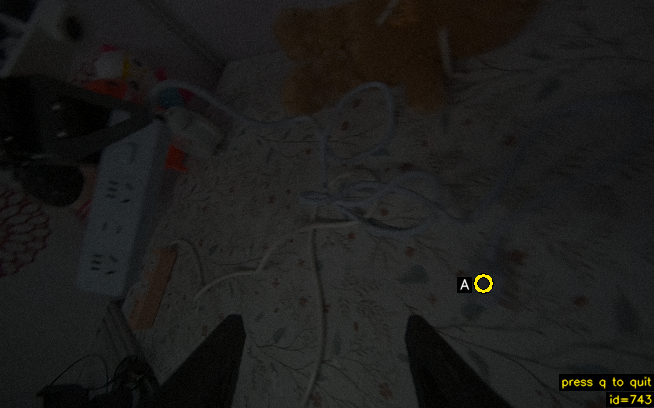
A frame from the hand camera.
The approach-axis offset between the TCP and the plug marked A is 107 millimeters.
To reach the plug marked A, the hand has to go right.
